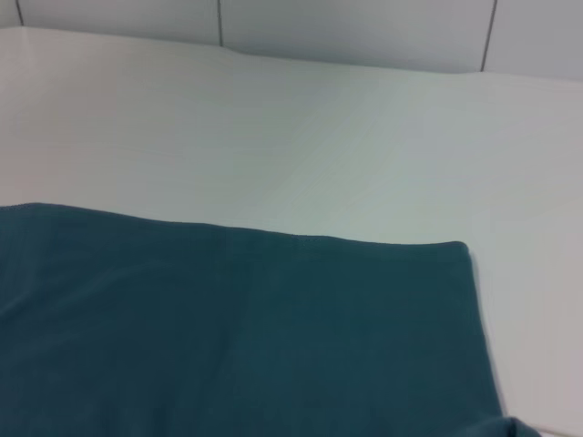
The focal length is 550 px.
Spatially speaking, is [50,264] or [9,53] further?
[9,53]

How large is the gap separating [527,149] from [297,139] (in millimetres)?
236

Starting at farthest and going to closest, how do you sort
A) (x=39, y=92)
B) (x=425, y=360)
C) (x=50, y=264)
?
1. (x=39, y=92)
2. (x=50, y=264)
3. (x=425, y=360)

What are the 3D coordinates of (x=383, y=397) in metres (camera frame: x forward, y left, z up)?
(0.309, -0.048, -0.099)

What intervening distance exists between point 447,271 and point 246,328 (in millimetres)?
153

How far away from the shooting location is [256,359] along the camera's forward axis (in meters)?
0.331

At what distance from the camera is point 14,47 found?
0.847 m

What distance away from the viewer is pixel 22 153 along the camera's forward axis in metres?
0.561

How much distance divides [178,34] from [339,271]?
0.576m

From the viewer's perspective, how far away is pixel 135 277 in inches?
15.56

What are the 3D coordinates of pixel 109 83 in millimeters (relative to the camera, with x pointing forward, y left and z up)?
(723, 244, 178)

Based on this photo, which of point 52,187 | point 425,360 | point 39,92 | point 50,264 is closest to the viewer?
point 425,360

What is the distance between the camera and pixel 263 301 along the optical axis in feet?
1.226

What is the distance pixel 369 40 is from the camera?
2.441ft

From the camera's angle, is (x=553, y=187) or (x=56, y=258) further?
(x=553, y=187)

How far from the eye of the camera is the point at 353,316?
0.362m

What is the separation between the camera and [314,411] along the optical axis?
0.300 m

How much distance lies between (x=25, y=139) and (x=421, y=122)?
427 millimetres

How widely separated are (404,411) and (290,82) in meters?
0.516

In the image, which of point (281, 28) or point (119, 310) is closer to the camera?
point (119, 310)

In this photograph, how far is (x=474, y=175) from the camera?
0.523 meters

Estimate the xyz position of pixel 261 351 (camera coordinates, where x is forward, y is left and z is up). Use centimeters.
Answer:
(33.6, 2.1, -8.1)

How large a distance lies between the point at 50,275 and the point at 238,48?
518mm
